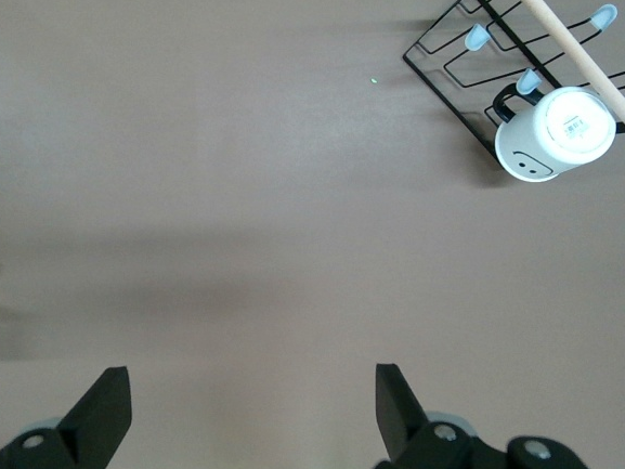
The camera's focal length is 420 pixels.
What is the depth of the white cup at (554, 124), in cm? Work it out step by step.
Actual size ~ 10.0 cm
Endpoints: (554, 90), (554, 177)
Size in the image = 177 - 90 = 87 px
Distance from the camera = focal length * actual size / size in the image = 420 * 10.0 / 87 = 48.3 cm
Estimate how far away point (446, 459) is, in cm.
9.4
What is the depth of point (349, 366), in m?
0.645
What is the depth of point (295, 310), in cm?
63.4
